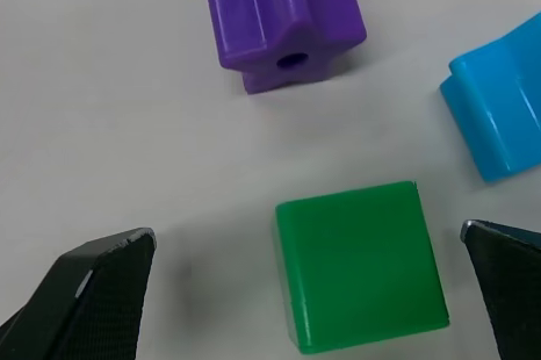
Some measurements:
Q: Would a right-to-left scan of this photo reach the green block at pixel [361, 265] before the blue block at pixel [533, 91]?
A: no
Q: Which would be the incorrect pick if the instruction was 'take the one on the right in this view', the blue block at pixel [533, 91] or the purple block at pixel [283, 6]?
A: the purple block
